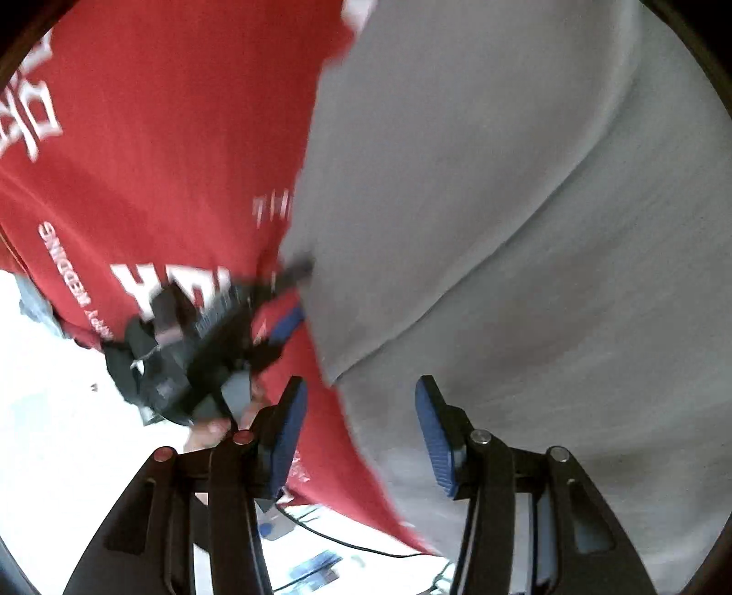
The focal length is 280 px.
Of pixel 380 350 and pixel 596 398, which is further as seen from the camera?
pixel 380 350

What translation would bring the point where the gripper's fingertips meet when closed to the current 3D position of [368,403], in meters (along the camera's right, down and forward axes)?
(0.003, 0.025, 0.061)

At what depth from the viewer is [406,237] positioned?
5.44 inches

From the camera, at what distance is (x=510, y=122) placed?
77mm

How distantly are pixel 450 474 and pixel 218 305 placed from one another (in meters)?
0.203

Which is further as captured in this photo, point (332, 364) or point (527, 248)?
point (332, 364)

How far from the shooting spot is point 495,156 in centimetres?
8.7

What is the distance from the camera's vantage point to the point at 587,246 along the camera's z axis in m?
0.067

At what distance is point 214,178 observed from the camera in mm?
252

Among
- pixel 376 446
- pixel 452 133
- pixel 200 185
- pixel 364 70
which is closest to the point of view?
pixel 452 133

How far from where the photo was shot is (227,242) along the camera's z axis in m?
0.351

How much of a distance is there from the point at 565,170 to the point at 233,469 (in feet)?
0.445

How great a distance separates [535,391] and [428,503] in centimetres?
13.4

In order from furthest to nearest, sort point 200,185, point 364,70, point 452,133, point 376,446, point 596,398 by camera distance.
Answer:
1. point 200,185
2. point 376,446
3. point 364,70
4. point 452,133
5. point 596,398

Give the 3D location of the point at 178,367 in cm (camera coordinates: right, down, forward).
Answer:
(-14.4, 4.1, 18.8)

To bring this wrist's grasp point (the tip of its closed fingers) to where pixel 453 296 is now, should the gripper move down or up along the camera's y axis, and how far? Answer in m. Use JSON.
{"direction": "up", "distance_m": 0.044}

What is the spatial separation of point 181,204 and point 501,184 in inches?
12.68

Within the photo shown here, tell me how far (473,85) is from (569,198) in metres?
0.064

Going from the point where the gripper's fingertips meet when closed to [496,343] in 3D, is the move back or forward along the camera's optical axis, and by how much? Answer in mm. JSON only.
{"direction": "back", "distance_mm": 27}

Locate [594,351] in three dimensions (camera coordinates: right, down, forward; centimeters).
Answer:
(7.6, 1.2, 6.9)

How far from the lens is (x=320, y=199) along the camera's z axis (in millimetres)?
201

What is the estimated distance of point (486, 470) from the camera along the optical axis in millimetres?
61

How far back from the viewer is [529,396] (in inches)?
3.60

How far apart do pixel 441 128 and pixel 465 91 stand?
22mm

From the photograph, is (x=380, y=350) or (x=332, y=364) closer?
(x=380, y=350)

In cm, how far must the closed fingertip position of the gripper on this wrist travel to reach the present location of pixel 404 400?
3.9

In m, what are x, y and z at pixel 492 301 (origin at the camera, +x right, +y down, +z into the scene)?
(0.051, -0.005, 0.102)
